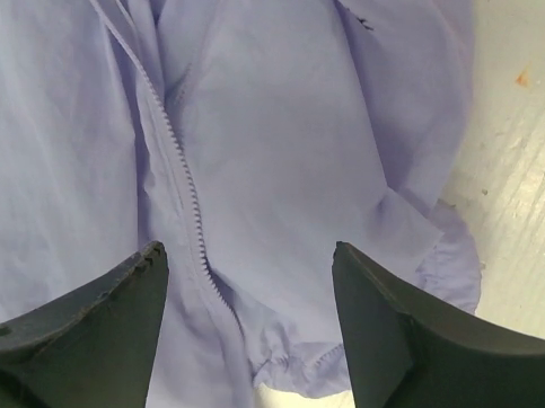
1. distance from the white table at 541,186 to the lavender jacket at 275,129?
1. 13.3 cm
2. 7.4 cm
1. 13.3 cm
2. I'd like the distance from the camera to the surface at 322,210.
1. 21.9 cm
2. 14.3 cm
1. 21.9 cm
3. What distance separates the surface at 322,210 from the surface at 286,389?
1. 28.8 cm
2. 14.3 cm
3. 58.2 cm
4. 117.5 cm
2. 14.3 cm
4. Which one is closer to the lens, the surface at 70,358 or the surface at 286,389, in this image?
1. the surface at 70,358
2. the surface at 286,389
1. the surface at 70,358
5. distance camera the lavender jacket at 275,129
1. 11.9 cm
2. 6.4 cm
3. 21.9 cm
3. 21.9 cm
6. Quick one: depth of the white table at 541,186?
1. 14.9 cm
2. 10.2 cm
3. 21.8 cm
3. 21.8 cm
